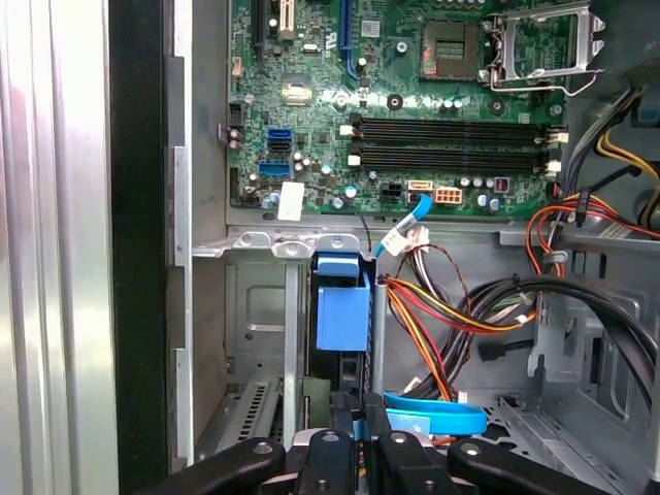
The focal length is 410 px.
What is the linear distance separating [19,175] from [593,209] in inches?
16.55

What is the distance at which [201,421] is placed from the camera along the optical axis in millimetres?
237

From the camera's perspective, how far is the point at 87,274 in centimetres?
32.3

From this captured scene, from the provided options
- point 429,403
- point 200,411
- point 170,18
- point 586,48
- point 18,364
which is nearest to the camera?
point 170,18

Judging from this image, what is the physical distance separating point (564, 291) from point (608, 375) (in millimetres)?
112

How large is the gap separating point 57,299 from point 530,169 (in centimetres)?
38.0

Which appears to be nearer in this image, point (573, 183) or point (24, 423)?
point (573, 183)

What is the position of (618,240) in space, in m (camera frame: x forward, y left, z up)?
(0.230, -0.164, 0.007)

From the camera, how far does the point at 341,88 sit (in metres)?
0.293

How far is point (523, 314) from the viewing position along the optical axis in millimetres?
292

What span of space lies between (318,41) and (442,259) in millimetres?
185

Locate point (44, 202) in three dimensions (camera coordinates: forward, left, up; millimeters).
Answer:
(317, 224, 40)

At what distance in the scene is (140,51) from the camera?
140 millimetres

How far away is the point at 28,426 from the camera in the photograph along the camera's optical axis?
334 millimetres

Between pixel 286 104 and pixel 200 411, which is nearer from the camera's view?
pixel 200 411

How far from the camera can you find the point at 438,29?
11.41 inches

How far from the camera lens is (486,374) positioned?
1.084 feet

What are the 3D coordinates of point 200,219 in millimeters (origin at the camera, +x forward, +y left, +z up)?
(244, 77, 20)

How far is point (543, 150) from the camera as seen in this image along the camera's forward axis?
0.294m

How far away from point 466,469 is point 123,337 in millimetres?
123

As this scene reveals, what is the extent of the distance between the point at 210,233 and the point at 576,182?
26.2 cm

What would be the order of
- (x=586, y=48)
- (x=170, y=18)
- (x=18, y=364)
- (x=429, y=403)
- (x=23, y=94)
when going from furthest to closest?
(x=18, y=364), (x=23, y=94), (x=586, y=48), (x=429, y=403), (x=170, y=18)

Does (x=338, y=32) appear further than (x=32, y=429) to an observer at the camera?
No
